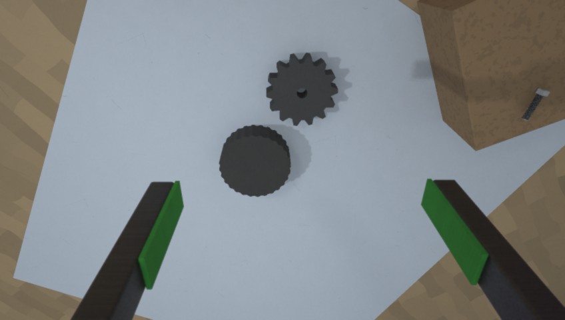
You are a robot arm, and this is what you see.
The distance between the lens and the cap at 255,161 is 260 millimeters.
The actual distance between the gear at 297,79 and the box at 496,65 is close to 118 millimeters.
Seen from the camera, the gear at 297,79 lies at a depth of 236 millimeters.
